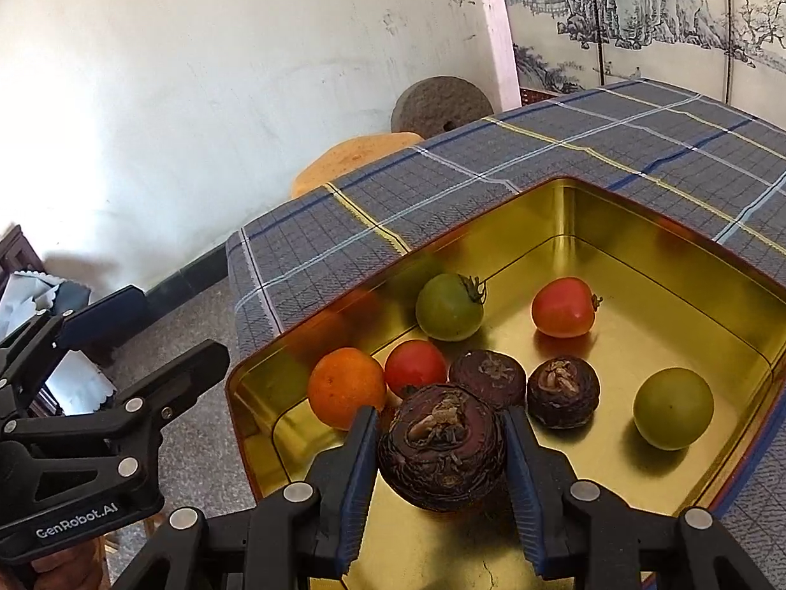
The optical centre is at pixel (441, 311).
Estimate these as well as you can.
Input: Using a camera-centered coordinate system with x forward, y right, z up, where is the green plum, in m?
Output: (0.134, 0.093, -0.036)
